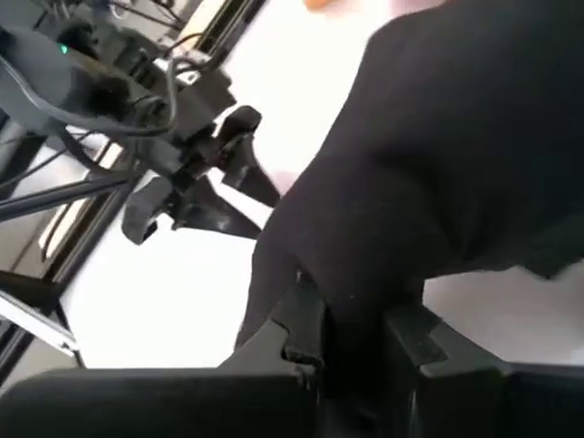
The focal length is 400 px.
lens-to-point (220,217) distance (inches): 14
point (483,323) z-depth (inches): 12
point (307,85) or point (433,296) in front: point (433,296)
